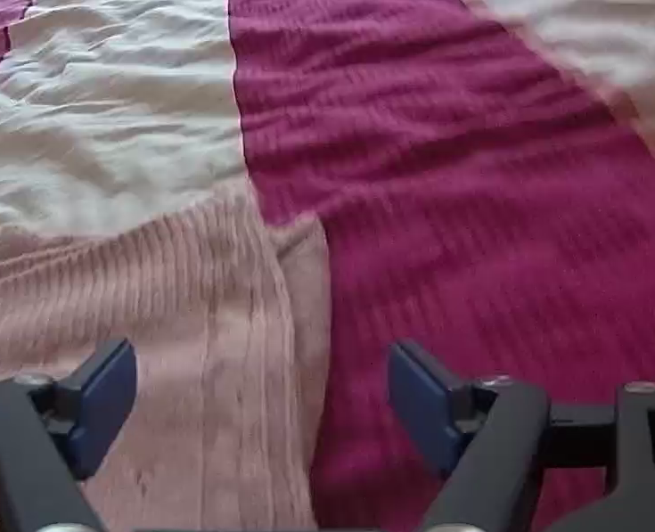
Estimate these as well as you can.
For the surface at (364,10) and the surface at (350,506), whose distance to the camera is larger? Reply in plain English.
The surface at (364,10) is further.
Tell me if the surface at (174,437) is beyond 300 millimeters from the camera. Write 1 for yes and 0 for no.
0
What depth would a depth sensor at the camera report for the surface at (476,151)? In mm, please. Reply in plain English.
Somewhere near 303 millimeters.
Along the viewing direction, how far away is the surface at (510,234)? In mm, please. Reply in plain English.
It's about 256 millimeters away.
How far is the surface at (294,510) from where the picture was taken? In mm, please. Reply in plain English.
Approximately 177 millimeters.
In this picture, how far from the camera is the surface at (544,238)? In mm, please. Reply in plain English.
248 millimeters from the camera.
